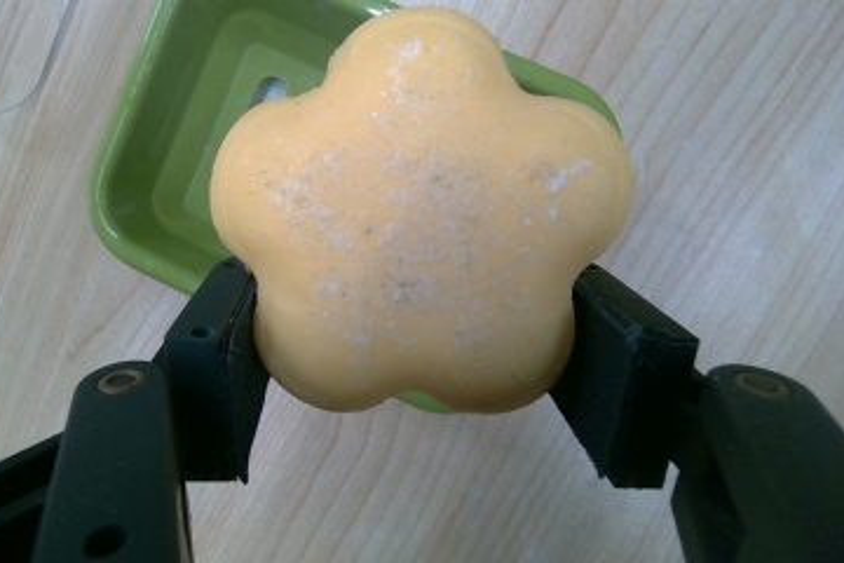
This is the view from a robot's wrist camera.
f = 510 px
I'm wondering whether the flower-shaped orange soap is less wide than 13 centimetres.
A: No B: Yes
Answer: B
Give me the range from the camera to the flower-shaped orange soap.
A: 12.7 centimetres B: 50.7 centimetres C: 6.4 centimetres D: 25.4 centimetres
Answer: C
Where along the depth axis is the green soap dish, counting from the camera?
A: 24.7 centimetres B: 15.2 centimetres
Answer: B
